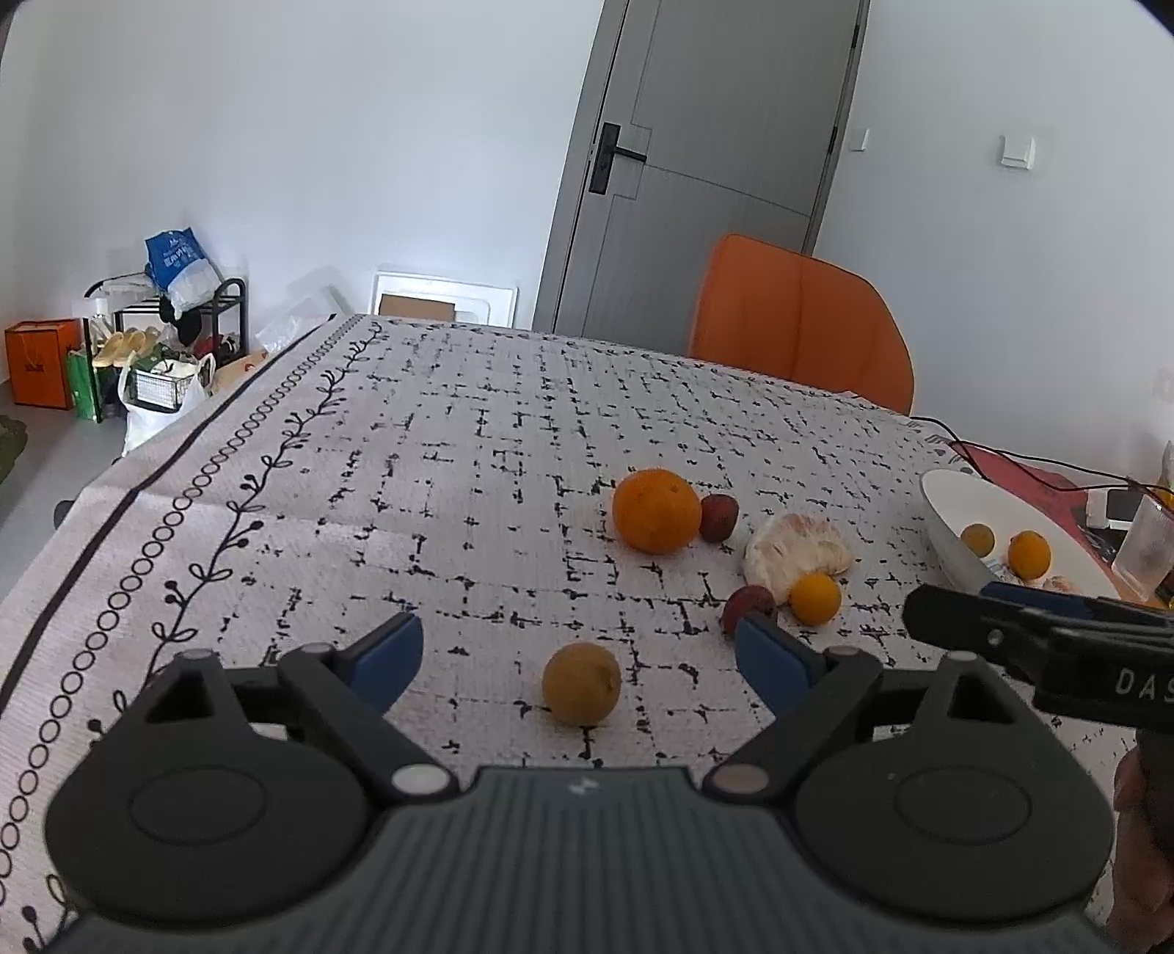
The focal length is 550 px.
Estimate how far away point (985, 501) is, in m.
0.364
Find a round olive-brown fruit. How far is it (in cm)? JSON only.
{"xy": [580, 677], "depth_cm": 16.6}
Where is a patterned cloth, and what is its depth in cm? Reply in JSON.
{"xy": [438, 472], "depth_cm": 27.9}
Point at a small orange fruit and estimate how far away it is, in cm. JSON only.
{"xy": [654, 505], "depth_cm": 25.0}
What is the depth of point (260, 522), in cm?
21.5
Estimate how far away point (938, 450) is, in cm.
52.0
